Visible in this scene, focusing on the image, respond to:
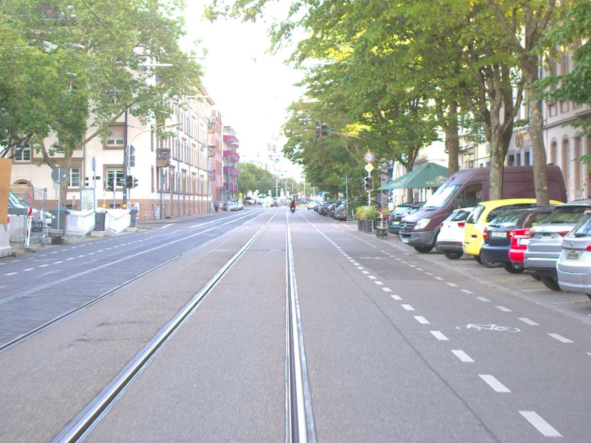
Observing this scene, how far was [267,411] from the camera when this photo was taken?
9.53m

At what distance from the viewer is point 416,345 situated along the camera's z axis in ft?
47.0

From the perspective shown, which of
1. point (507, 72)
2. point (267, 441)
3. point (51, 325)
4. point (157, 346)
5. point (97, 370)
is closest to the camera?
point (267, 441)

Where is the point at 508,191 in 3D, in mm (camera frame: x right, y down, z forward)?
(6124, -865, 37563)

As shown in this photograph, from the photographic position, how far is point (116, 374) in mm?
11586

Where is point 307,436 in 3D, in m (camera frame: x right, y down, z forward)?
(0.08, 1.41, 8.63)

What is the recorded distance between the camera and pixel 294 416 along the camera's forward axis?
9.38 metres

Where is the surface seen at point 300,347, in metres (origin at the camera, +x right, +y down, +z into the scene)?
(0.05, 1.33, 13.86)

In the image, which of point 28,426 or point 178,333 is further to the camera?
point 178,333

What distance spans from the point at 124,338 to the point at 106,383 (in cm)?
371

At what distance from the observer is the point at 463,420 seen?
30.9 feet

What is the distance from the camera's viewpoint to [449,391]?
10802 mm

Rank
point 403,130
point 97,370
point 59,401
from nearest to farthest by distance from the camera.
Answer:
point 59,401 → point 97,370 → point 403,130

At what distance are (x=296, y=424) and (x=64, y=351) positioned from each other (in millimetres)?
5070

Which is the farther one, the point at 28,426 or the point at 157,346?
the point at 157,346

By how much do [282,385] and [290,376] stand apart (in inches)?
20.9

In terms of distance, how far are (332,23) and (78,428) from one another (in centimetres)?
3309

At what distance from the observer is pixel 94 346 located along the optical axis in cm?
1390

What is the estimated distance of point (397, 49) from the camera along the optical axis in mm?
43157

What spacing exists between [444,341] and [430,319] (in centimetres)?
279

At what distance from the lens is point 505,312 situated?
18.8 meters

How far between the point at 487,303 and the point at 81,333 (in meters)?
7.46

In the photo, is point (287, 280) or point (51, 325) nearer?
point (51, 325)
